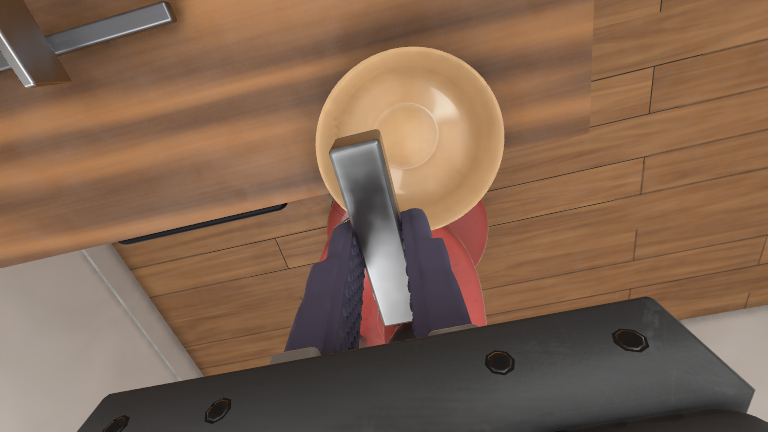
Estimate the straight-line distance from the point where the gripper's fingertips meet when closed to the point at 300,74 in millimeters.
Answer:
158

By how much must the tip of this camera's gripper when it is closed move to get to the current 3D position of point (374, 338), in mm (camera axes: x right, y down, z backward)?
(-20, 264, -589)

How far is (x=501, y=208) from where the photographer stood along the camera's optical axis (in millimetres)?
1091

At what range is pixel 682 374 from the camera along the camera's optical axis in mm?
47

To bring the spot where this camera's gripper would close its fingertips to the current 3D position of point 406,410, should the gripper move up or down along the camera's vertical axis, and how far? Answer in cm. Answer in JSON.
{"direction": "down", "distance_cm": 2.2}

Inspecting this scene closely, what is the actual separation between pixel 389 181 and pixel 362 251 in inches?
1.31

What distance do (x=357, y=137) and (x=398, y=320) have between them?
8.7 centimetres

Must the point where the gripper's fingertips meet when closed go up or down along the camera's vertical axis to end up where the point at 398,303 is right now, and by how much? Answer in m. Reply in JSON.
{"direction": "down", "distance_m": 0.032}

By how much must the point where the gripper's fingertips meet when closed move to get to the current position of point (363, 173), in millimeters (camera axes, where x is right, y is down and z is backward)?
(-7, -25, 26)

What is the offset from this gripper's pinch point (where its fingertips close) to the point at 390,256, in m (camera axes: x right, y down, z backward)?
(0.004, 0.009, 0.010)

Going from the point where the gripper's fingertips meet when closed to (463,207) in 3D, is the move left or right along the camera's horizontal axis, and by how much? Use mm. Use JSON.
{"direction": "right", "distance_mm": 58}

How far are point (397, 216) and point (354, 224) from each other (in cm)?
1.8

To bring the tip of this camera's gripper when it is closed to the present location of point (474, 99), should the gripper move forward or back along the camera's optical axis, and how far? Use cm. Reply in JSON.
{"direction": "forward", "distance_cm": 7.0}

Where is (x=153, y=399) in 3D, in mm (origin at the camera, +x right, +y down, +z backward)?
(-46, 36, -66)

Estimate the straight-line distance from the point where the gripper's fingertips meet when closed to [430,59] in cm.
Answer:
11.8

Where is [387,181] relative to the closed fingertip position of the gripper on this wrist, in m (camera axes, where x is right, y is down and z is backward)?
(0.002, -0.022, 0.024)

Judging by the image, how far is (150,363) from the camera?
1192mm

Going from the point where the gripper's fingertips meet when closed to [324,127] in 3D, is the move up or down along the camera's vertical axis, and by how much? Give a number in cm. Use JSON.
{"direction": "up", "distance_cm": 6.6}

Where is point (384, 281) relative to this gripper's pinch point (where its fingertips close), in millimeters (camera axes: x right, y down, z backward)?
(1, 21, 4)

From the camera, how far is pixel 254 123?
26.0 cm
